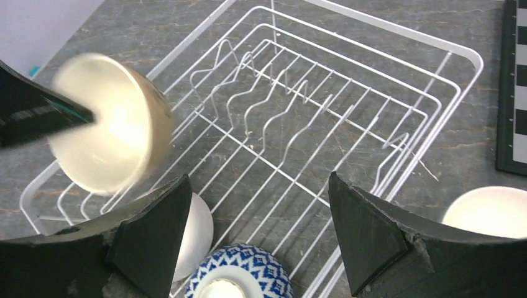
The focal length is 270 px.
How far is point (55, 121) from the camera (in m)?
0.23
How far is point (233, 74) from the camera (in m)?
0.46
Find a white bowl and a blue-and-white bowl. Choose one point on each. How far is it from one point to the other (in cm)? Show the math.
White bowl: pixel (109, 152), depth: about 26.4 cm
Blue-and-white bowl: pixel (240, 272), depth: about 25.2 cm
Difference across the image: about 17.3 cm
Depth difference = 26.4 - 25.2 = 1.2 cm
Total distance = sqrt(difference across the image^2 + depth difference^2) = sqrt(17.3^2 + 1.2^2) = 17.3 cm
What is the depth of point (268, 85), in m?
0.43
